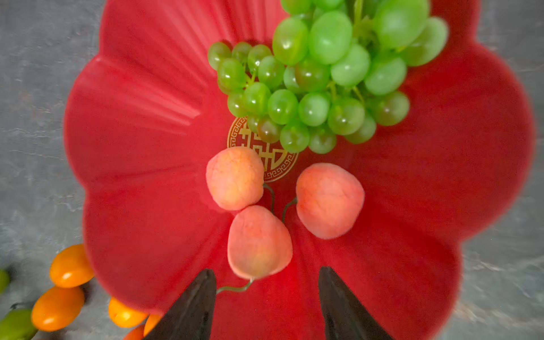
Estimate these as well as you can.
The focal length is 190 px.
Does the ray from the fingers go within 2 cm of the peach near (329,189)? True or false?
false

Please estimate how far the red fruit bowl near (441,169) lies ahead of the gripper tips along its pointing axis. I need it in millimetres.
29

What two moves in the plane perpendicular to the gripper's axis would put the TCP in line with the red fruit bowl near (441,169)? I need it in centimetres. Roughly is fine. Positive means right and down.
+9, -4

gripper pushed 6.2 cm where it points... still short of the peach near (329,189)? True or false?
false

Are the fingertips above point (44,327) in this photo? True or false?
true

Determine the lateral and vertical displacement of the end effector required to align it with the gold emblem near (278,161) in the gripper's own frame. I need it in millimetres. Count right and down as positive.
+9, -26

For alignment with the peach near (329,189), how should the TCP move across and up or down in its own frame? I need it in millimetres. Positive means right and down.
+35, -31

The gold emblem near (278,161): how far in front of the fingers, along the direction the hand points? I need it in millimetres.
76

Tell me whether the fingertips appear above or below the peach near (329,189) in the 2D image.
below

